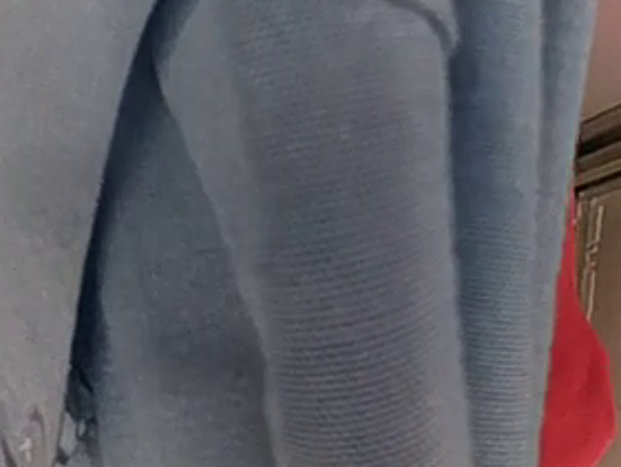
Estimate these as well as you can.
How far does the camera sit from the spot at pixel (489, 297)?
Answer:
7.4 cm
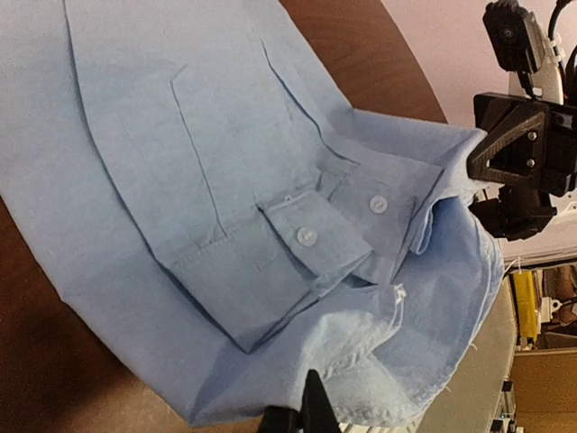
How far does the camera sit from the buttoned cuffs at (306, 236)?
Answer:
17.7 cm
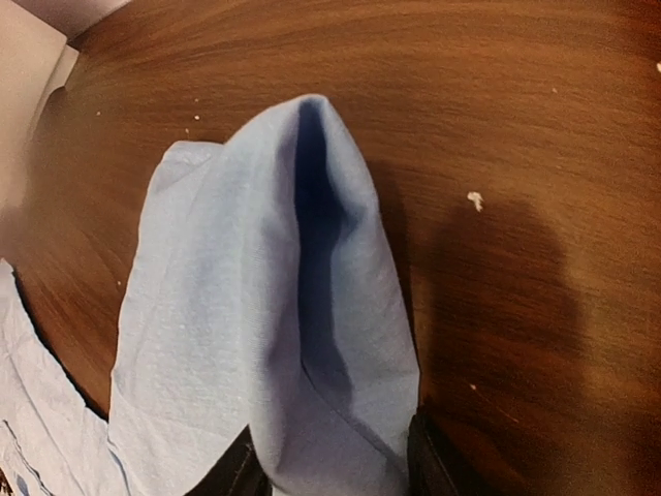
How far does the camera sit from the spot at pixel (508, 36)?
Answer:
9.7 cm
